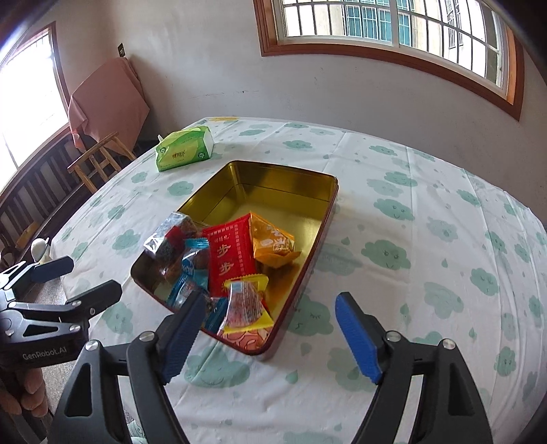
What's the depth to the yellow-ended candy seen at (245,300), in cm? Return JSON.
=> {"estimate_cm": 16.7}
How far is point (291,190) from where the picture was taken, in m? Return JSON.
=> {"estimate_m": 0.308}
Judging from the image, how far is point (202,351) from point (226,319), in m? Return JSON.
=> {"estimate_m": 0.063}
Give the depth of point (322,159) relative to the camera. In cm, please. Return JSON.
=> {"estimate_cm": 38.6}
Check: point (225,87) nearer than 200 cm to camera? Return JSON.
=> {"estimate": true}
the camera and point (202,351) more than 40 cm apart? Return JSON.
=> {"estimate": false}
